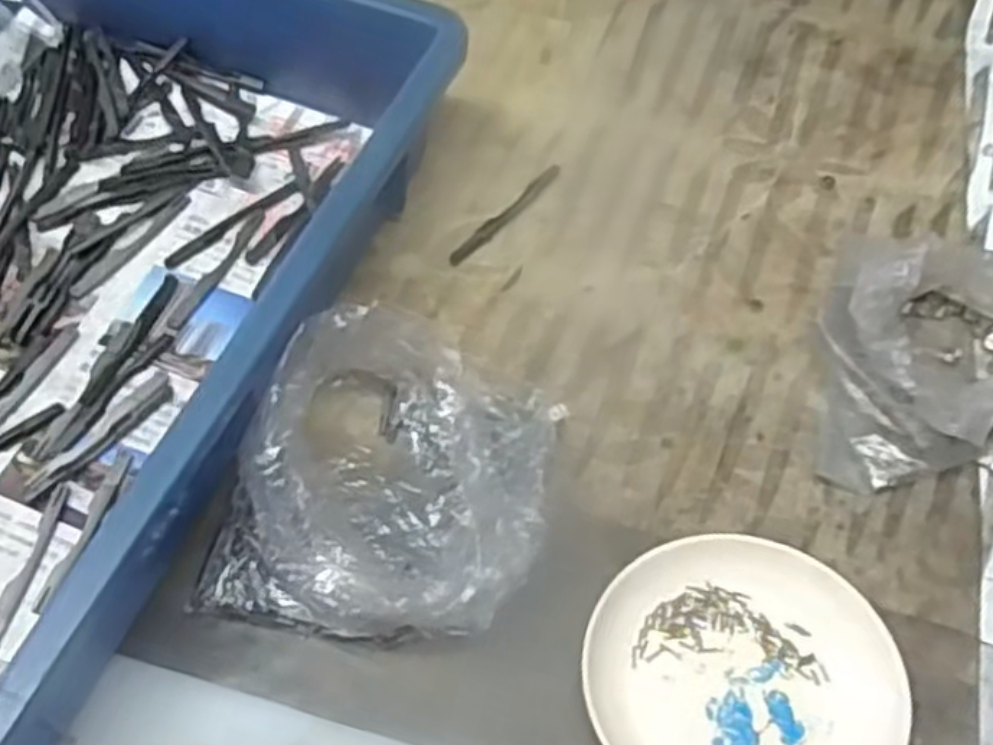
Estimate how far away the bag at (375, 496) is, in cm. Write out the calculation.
Opposite edges: (416, 320), (313, 634)
True size ≈ 13.9 cm
Apparent size = √((416 − 313)² + (634 − 320)²) = 330 px
Focal length ≈ 990 px
Depth = focal length × true size / apparent size = 990 × 13.9 / 330 = 41.7 cm
